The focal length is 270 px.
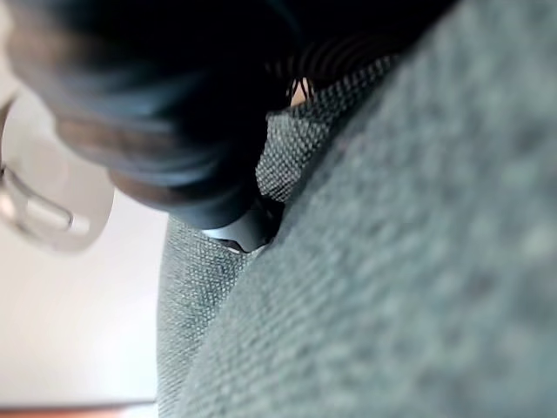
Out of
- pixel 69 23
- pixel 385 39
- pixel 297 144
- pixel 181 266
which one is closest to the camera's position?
pixel 69 23

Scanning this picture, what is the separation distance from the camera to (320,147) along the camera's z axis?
8.3 centimetres

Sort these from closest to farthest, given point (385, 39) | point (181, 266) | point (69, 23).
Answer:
point (69, 23)
point (385, 39)
point (181, 266)

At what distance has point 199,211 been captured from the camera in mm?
76

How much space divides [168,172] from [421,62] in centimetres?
5.6

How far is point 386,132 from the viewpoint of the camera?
0.057 meters

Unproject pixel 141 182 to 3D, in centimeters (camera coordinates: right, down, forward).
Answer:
(-2.9, -0.9, 6.5)

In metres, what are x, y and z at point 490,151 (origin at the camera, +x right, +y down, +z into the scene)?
(0.033, -0.010, 0.041)

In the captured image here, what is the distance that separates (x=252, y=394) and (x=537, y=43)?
86 mm

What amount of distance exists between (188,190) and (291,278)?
0.114ft

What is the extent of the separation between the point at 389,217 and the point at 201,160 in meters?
0.041

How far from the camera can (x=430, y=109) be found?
49 millimetres

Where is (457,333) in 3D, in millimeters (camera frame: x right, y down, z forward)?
(28, 16, 40)

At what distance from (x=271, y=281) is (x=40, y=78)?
0.067 meters

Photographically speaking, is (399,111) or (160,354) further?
(160,354)

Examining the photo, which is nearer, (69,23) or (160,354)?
(69,23)

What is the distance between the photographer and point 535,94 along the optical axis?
0.037m

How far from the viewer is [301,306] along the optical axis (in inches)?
2.54

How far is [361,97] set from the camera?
0.073m

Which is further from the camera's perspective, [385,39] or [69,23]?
[385,39]

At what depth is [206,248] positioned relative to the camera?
0.121 meters

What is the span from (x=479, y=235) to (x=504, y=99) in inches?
0.80

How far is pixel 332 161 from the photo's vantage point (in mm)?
72
